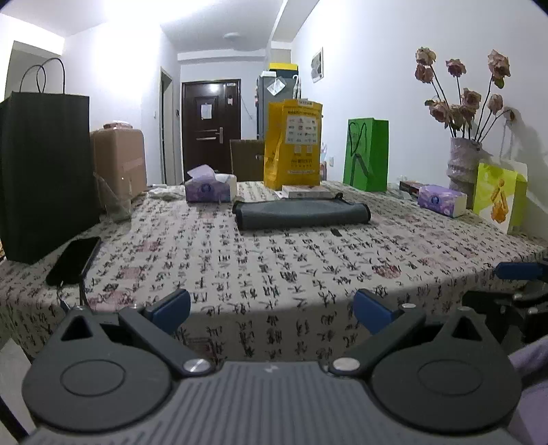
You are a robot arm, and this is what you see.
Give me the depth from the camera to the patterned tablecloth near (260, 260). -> Roughly 377mm from the viewpoint.
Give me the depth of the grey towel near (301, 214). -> Roughly 508mm from the viewpoint.
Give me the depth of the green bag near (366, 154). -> Roughly 838mm from the viewpoint.
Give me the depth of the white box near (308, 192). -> Roughly 731mm from the viewpoint.
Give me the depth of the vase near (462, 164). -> Roughly 651mm from the viewpoint.
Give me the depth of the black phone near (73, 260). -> Roughly 324mm from the viewpoint.
